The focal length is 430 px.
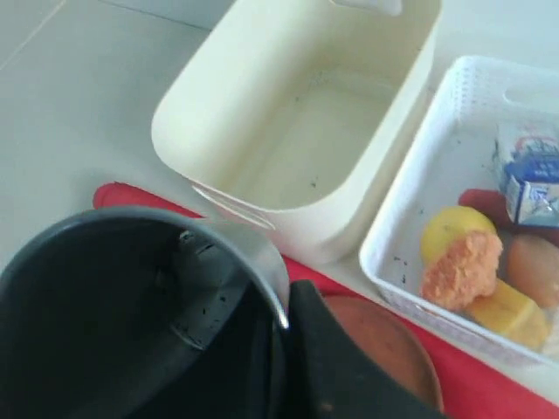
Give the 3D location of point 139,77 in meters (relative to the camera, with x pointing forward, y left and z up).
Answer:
(0.606, 0.194, 0.161)

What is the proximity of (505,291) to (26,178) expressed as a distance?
56.0cm

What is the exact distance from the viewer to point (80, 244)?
0.118m

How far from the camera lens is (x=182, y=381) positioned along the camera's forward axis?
0.070 m

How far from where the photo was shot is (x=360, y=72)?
488 millimetres

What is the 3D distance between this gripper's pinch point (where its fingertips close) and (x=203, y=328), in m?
0.047

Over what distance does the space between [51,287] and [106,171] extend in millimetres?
452

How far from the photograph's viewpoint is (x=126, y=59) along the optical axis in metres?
0.630

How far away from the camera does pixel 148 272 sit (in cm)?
15.0

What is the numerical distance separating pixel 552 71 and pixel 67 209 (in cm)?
51.8

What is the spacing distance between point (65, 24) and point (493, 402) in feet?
2.522

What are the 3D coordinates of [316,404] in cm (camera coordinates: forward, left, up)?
(6.3, -0.6, -3.1)

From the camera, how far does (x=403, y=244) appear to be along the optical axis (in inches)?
15.54

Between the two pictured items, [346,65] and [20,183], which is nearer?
[346,65]

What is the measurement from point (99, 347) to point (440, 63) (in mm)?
407

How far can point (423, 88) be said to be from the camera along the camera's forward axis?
1.240 feet

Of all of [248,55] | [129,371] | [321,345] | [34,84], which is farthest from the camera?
[34,84]

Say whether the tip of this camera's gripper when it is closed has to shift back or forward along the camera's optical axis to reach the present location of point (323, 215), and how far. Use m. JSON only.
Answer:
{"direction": "forward", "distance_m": 0.178}

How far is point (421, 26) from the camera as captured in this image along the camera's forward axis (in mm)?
388

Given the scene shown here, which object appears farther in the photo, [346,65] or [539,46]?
[346,65]

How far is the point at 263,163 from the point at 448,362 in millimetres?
260

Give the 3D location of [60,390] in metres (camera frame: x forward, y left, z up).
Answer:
(0.119, 0.059, -0.054)

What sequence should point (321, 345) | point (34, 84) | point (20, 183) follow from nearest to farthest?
point (321, 345) → point (20, 183) → point (34, 84)

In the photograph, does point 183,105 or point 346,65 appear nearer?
point 183,105

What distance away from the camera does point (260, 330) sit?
0.088m

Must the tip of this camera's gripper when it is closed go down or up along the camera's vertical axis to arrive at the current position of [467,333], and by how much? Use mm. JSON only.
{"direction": "down", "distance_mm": 61}

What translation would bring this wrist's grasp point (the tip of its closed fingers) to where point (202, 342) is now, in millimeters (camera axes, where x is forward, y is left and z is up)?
(33, 28, -20)
